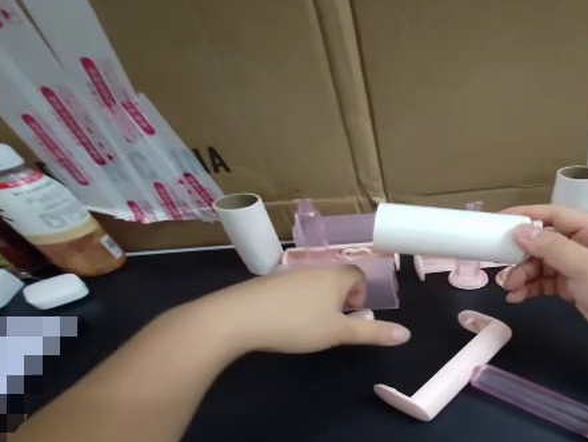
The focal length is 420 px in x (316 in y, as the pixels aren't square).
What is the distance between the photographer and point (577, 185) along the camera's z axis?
1.238 ft

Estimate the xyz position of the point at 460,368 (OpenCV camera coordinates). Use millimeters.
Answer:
(110, 129, 256)

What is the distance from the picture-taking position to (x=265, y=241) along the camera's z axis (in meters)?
0.451

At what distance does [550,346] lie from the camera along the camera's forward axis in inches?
11.53

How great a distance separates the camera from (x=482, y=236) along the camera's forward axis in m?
0.255

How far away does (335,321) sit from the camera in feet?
0.856

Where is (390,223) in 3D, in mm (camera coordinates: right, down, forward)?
(60, 0, 274)

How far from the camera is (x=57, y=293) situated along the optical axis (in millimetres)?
495

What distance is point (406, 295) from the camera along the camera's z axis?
390 mm

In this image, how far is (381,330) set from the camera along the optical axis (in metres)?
0.278

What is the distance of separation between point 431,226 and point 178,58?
29.5cm

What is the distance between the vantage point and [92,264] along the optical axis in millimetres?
529

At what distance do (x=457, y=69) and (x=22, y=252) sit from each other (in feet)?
1.668

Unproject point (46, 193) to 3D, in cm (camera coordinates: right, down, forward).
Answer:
(-21.4, -2.2, 49.4)

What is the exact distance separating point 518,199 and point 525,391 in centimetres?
30.8
